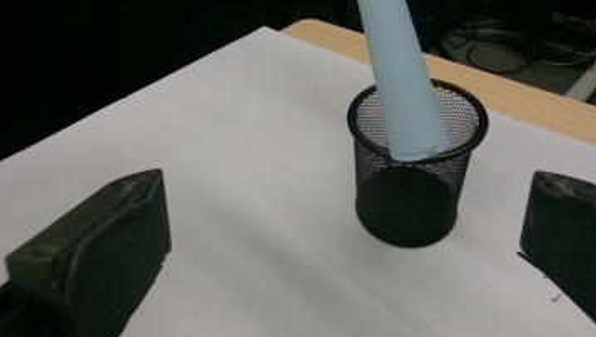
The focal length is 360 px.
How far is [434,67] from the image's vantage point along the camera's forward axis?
1.570ft

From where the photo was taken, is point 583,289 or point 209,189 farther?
point 209,189

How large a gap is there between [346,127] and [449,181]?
168 millimetres

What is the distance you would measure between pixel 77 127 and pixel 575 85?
157.9 cm

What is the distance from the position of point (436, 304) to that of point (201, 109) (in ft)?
1.098

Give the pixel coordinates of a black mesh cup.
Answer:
(416, 197)

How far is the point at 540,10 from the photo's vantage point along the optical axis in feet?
4.369

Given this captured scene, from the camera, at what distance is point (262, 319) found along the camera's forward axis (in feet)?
0.842

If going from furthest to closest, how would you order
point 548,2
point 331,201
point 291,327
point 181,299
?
point 548,2, point 331,201, point 181,299, point 291,327

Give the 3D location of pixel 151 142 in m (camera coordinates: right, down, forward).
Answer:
(-0.164, -0.029, 0.410)

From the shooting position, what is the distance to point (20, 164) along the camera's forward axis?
40.9 centimetres

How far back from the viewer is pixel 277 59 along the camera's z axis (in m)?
0.506

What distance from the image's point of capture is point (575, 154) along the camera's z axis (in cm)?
31.9

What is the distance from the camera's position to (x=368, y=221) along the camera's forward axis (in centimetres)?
28.7

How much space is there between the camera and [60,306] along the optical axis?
0.178 ft

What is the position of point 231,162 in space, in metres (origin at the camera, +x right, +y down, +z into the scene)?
(-0.068, -0.006, 0.373)

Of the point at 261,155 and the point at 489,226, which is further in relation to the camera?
the point at 261,155

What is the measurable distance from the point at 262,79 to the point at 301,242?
0.840 feet
